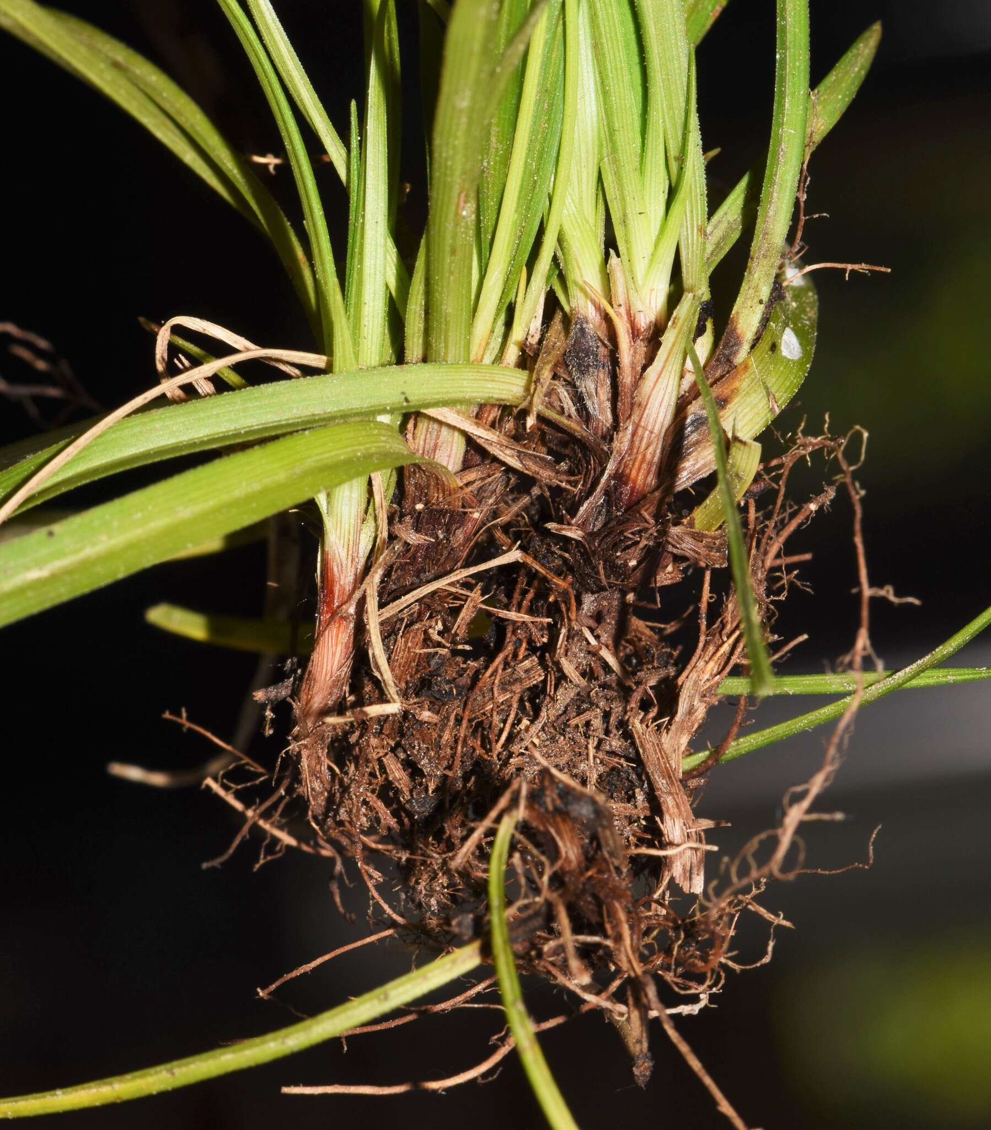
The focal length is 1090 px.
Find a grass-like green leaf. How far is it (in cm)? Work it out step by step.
Location: (735, 540)
Opposite edges: (692, 347), (763, 693)
Size in pixels = sqrt((763 - 692)^2 + (693 - 347)^2) = 353 px
True size ≈ 2.0 cm
Distance from the camera = focal length * true size / size in pixels = 1090 * 2.0 / 353 = 6.2 cm
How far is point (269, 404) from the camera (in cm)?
7.3
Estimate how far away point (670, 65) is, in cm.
8.2
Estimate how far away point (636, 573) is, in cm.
8.8
